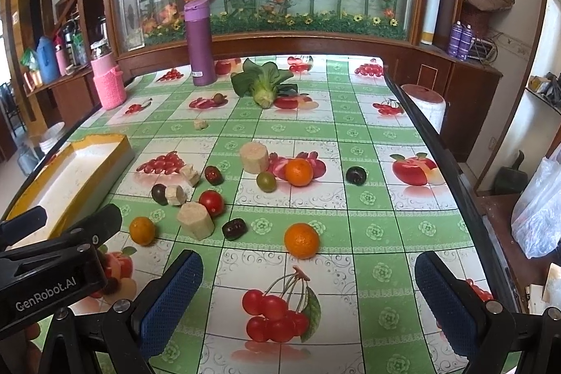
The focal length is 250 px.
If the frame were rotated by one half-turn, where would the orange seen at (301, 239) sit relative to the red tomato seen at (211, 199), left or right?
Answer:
left
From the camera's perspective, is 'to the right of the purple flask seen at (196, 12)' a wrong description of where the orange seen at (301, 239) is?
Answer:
no
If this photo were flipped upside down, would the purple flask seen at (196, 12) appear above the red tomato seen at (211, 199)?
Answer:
no
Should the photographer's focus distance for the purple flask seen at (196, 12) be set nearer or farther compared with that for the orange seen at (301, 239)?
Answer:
farther
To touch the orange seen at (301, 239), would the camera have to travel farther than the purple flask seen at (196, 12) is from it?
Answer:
no
